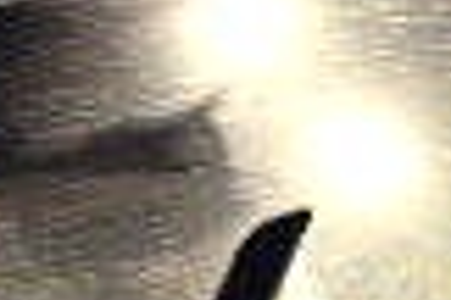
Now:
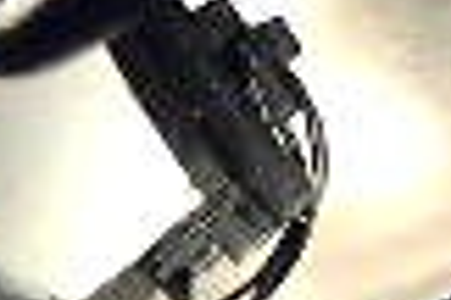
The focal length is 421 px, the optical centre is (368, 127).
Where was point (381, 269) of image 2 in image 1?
out of view
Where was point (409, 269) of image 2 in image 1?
out of view
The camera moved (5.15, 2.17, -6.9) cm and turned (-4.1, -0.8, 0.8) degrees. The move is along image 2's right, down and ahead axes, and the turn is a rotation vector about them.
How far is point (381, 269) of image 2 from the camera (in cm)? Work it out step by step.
Same point in image 1: out of view, so can't triangulate
Depth by eye ~ 25.6 cm
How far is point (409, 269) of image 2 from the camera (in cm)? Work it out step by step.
Same point in image 1: out of view, so can't triangulate
Depth by eye ~ 26.8 cm
